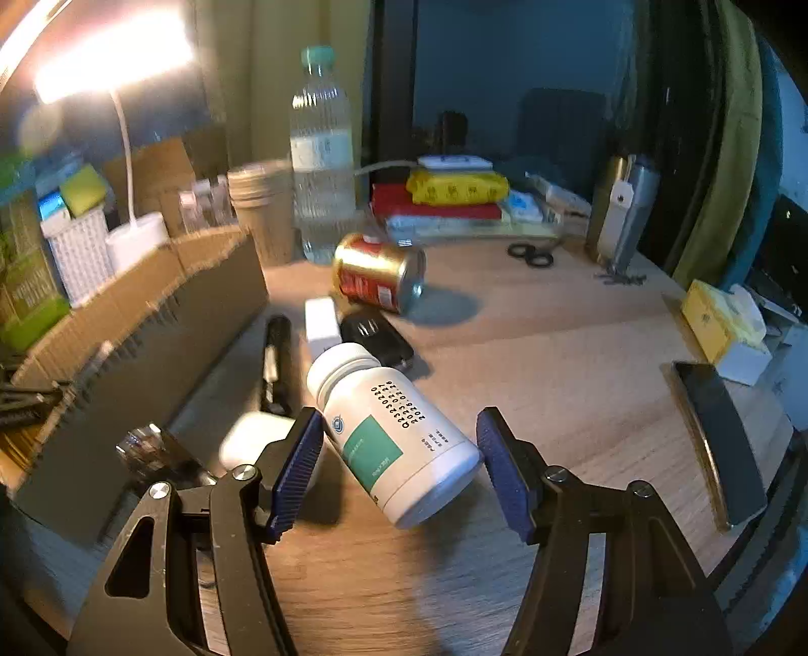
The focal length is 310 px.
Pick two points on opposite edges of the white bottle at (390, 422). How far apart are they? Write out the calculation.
Actual size ~ 3.9 cm
Endpoints: (343, 463), (423, 395)
Size in the image = sqrt((423 - 343)**2 + (463 - 395)**2) = 105 px
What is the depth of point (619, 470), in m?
0.14
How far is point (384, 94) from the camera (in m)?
0.43
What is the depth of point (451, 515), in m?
0.13
